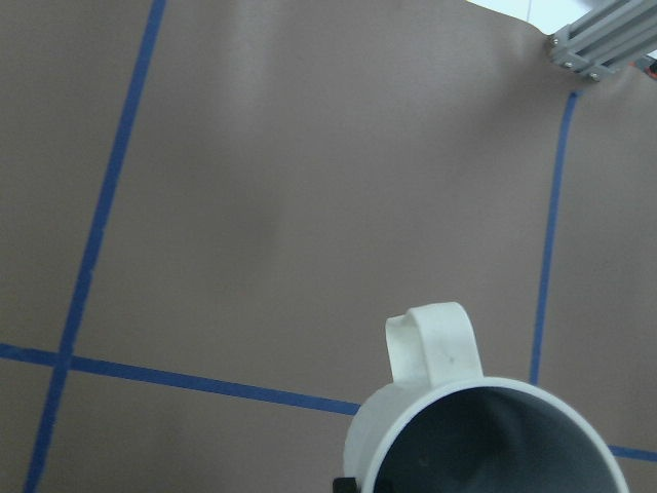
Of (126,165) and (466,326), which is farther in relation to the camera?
(126,165)

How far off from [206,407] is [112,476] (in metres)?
0.080

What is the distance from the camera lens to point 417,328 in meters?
0.188

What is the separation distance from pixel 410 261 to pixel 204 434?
0.222m

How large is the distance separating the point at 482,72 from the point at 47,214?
0.403m

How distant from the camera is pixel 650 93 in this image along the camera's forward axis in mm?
525

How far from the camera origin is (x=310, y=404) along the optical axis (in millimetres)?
393

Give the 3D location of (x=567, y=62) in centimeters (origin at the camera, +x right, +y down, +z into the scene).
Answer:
(24.0, -18.8, 47.9)

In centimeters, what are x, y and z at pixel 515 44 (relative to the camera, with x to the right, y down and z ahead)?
(18.7, -20.5, 47.7)

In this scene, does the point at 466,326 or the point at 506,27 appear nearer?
the point at 466,326

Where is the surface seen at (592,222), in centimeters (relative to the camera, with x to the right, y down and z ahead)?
(27.0, -2.8, 48.8)

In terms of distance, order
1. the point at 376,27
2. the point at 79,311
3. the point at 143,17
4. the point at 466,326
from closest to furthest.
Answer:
the point at 466,326 < the point at 79,311 < the point at 143,17 < the point at 376,27

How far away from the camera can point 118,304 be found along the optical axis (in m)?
0.360

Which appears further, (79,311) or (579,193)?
(579,193)

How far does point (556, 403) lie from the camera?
0.186 meters

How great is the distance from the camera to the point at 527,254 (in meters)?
0.463

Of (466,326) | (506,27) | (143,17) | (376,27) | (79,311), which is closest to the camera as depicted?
(466,326)

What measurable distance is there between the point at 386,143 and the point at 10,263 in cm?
31.3

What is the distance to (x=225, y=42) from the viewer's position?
1.305ft

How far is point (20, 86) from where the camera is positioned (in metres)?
0.353

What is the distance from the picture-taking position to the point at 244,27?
0.403m

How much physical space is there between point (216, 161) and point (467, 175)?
232 millimetres

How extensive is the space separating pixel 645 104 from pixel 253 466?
1.785 feet
